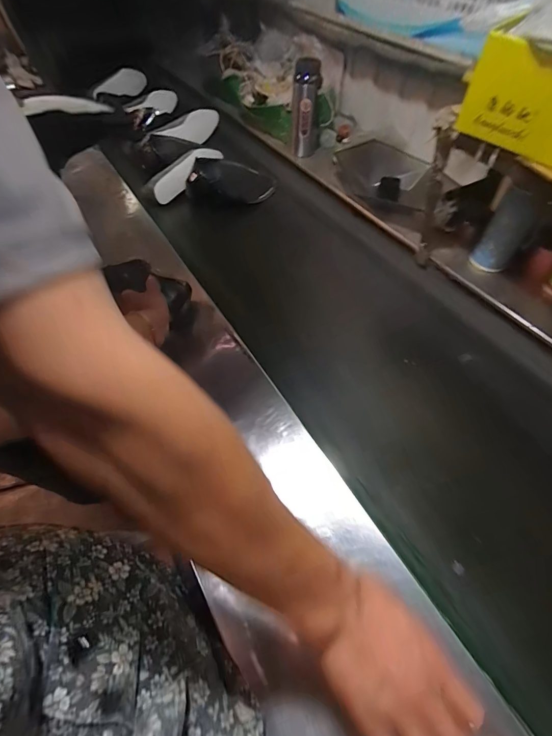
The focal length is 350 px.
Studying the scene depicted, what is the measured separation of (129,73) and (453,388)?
5.393ft

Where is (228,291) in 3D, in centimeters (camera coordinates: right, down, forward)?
(-13.5, -22.0, 98.8)

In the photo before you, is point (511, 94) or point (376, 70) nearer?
point (511, 94)

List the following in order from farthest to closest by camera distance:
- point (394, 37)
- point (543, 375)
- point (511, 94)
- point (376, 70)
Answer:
point (376, 70) > point (394, 37) > point (543, 375) > point (511, 94)

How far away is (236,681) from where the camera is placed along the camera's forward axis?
38.2 cm

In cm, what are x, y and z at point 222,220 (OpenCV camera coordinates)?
(-14.8, -40.7, 95.2)

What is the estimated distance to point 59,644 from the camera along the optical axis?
0.29 meters

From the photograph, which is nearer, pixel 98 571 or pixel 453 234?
pixel 98 571

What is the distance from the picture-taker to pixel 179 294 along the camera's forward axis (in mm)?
655

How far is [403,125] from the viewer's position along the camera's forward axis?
3.210ft

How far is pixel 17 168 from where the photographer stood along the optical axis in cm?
13.3

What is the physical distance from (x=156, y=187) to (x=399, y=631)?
3.357ft

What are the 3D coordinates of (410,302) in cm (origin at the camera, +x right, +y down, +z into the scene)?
(29.1, -14.5, 77.5)

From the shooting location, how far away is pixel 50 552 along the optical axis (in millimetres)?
364

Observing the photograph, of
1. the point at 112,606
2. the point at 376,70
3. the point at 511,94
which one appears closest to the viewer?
the point at 112,606

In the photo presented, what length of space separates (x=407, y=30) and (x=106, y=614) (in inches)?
47.57

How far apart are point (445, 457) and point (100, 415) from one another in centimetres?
78.9

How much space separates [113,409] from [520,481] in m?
0.82

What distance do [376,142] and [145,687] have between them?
3.942 feet

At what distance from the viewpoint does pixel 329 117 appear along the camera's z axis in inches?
45.93

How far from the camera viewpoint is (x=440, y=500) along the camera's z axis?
77.8cm

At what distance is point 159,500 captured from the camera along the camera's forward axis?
178 mm

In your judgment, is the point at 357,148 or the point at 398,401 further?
the point at 357,148
